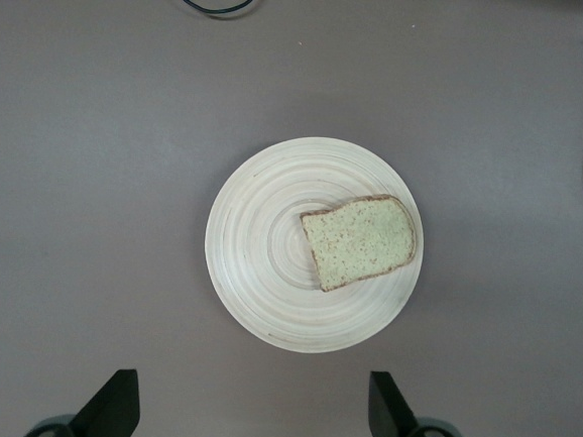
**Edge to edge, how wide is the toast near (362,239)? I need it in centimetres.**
~14.3 cm

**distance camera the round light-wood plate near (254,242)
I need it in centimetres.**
~56.8 cm

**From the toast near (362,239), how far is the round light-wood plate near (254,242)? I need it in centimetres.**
~15.3 cm

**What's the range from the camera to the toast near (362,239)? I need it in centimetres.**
~53.9 cm

